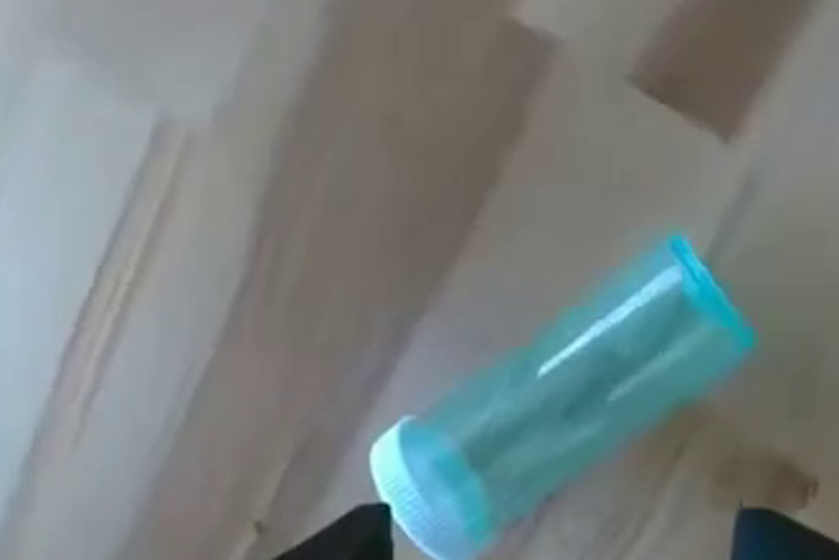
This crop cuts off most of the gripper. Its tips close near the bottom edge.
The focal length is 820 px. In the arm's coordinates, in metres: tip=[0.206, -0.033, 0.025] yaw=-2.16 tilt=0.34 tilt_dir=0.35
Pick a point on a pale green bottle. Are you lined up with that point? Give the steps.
Pale green bottle: at (561, 399)
Spot straight below the gripper: (621, 483)
Error right in the image ≈ -0.008 m
Error up in the image ≈ 0.017 m
Image right, in the arm's axes = (cos(yaw), sin(yaw)) = (cos(-2.16), sin(-2.16)) = (-0.556, -0.831)
Image up, in the arm's axes = (-sin(yaw), cos(yaw)) = (0.831, -0.556)
Move = error right × image right + error up × image up = -0.008 × (-0.556, -0.831) + 0.017 × (0.831, -0.556) = (0.019, -0.003) m
Goal = tip + move = (0.206, -0.033) + (0.019, -0.003) = (0.225, -0.036) m
Distance to move = √(0.019² + (-0.003)²) = 0.019 m
Lined up (within 0.02 m)? 0.019 < 0.02, so yes
